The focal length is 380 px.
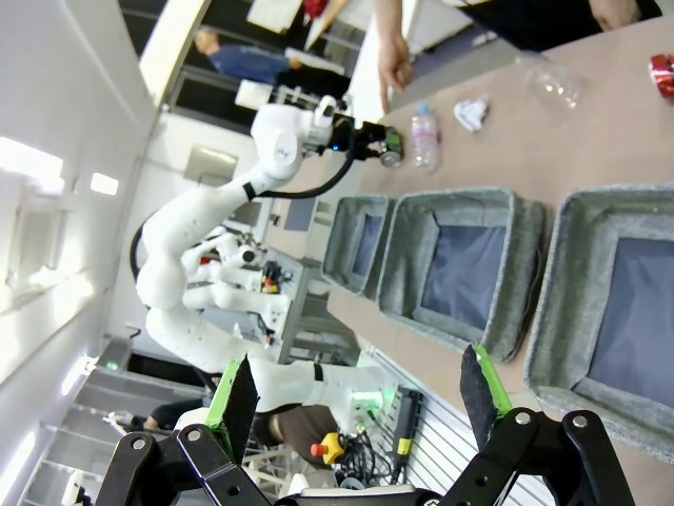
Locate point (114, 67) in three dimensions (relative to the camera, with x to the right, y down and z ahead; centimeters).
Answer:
(-219.2, -193.5, 303.5)

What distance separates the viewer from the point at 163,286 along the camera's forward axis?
0.741 meters

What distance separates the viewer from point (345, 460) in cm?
105.2

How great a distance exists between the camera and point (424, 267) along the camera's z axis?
70.2 cm

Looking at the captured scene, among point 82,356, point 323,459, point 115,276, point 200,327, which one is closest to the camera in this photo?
point 200,327

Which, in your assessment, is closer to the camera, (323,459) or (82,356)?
(323,459)

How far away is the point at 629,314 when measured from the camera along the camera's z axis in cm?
32.2

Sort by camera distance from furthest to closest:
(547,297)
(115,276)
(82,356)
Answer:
(115,276) > (82,356) > (547,297)

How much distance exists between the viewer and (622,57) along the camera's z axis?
0.359 metres

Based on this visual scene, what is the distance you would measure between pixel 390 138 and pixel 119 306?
5.929 m

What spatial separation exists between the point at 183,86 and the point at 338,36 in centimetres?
339.5

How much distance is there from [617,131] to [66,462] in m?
4.055

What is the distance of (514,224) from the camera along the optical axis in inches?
17.12

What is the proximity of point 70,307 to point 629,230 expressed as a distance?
4.481 meters

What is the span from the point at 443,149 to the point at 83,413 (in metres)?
4.353

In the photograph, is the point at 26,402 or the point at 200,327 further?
the point at 26,402

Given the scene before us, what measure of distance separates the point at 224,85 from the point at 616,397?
666.8 cm

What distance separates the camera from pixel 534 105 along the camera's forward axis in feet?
1.716

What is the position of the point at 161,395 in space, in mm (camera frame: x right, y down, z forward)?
(-2210, 1673, 4377)

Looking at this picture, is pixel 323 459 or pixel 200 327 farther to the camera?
pixel 323 459

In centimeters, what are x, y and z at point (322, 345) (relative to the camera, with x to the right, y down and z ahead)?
(-8.4, 52.1, 244.0)

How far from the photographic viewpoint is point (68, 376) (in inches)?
144.47

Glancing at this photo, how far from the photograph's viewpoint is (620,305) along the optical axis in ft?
1.096
